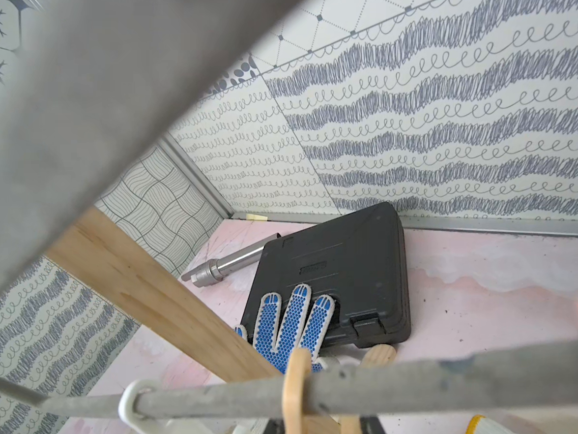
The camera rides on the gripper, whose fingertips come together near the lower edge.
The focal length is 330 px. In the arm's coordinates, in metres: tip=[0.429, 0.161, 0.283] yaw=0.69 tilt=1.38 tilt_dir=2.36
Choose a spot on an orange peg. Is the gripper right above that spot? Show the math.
Orange peg: pixel (291, 394)
Going straight down, the gripper lands at: (320, 432)
Gap right in the image ≈ 0.008 m (measured in the arm's xy plane; from this camera angle, the point appears left of the landing spot)
Gap up in the image ≈ -0.005 m (measured in the arm's xy plane; from this camera angle, the point appears above the landing spot)
Image right, in the arm's axes = (cos(yaw), sin(yaw)) = (cos(0.69), sin(0.69)) = (0.771, 0.637)
Image up, in the arm's axes = (-sin(yaw), cos(yaw)) = (-0.637, 0.771)
Move = gap right × image right + gap up × image up = 0.008 × (0.771, 0.637) + (-0.005) × (-0.637, 0.771) = (0.009, 0.001) m
New position = tip + move = (0.429, 0.161) + (0.009, 0.001) = (0.438, 0.162) m
Length of the move = √(0.009² + 0.001²) = 0.009 m
Lined up (within 0.02 m)? 0.009 < 0.02, so yes
